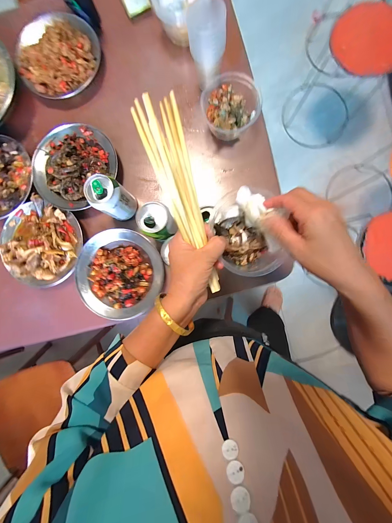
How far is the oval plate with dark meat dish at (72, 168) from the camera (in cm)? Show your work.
Edge pixels: (75, 123), (75, 211)
Actual span ≈ 19.8 cm
Apparent span = 211 - 123 = 88 px
Focal length ≈ 220 px
Distance = focal length * actual span / apparent span = 220 * 19.8 / 88 = 49.5 cm
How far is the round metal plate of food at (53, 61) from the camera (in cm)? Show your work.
Edge pixels: (58, 12), (58, 99)
Actual span ≈ 19.5 cm
Apparent span = 99 - 12 = 87 px
Distance = focal length * actual span / apparent span = 220 * 19.5 / 87 = 49.3 cm
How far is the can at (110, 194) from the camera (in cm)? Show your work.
Edge pixels: (84, 184), (137, 210)
Actual span ≈ 11.8 cm
Apparent span = sqrt((137 - 84)^2 + (210 - 184)^2) = 59 px
Distance = focal length * actual span / apparent span = 220 * 11.8 / 59 = 44.0 cm
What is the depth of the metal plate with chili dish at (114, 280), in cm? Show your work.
Edge pixels: (120, 228), (120, 321)
Actual span ≈ 20.6 cm
Apparent span = 321 - 228 = 93 px
Distance = focal length * actual span / apparent span = 220 * 20.6 / 93 = 48.7 cm
